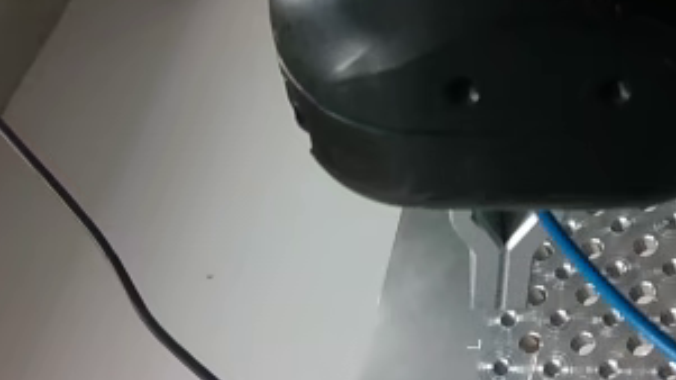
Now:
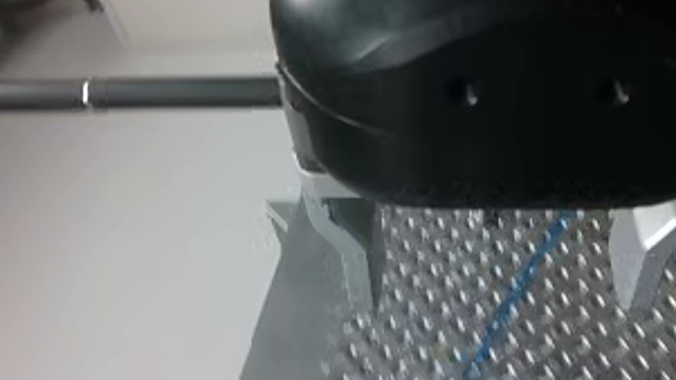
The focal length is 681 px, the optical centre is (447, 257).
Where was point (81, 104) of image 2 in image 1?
out of view
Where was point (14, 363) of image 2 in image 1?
[269, 206]
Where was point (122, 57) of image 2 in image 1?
out of view
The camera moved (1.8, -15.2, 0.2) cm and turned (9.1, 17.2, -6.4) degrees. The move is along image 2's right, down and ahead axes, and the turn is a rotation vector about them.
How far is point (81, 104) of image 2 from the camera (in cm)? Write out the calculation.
Same point in image 1: out of view, so can't triangulate
Depth ≈ 64.6 cm
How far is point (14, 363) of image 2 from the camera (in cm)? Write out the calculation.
Same point in image 1: (269, 206)
Lens distortion: small
Corrected for the turn = (269, 206) rotated by (-9.1, -17.2, 6.4) degrees = (26, 281)
Parallax in y = 281 - 363 = -82 px
Pixels from centre = 281 - 257 = 24 px
Depth = (focal length * move down - pixels from centre * move ahead) / parallax = (681 * (-15.2) - 24 * 0.2) / (-82) = (-10351.2 - 4.8) / (-82) = -10356 / (-82) = 126.3 cm
